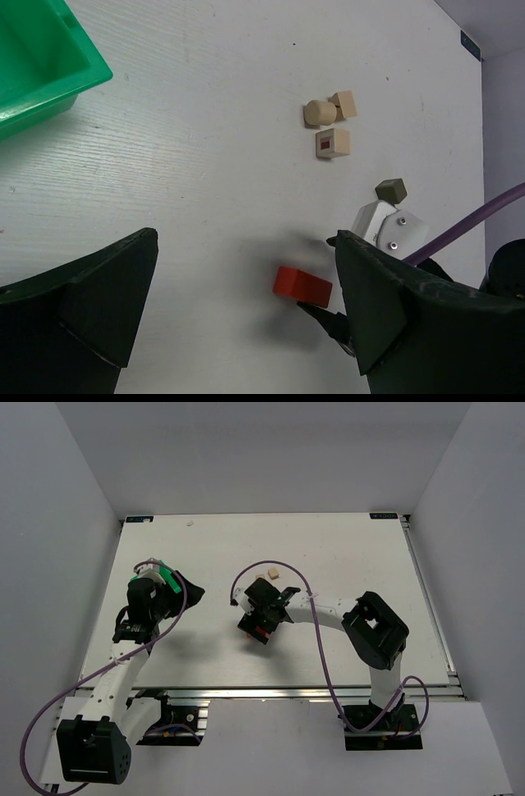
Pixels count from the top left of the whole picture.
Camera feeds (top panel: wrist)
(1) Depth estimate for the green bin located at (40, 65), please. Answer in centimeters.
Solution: About 23.3 centimeters.
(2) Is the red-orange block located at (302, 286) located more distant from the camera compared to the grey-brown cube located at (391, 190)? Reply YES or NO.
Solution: NO.
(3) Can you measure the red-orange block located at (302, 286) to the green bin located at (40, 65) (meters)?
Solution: About 0.301 meters.
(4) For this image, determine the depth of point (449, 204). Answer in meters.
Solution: About 0.617 meters.
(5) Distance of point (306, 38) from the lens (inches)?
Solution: About 15.9 inches.
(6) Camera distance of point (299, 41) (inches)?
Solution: About 15.6 inches.
